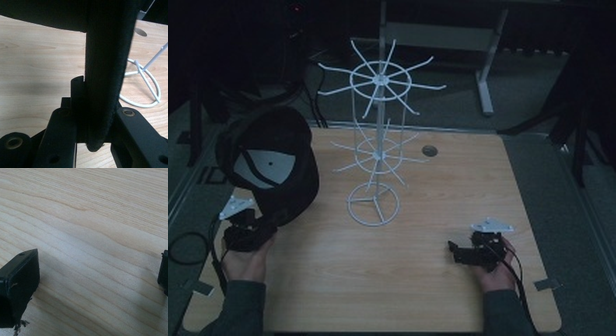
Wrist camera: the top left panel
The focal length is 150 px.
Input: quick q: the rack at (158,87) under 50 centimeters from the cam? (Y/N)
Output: Y
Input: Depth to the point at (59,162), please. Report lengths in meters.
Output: The camera is 0.048 meters from the point at (59,162).
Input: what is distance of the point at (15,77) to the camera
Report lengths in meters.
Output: 0.231 meters.
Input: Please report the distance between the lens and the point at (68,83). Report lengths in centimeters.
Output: Somewhere near 26.3 centimeters.
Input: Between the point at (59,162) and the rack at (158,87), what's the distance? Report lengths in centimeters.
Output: Roughly 33.8 centimeters in a straight line.
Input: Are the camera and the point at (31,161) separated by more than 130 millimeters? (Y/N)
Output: N
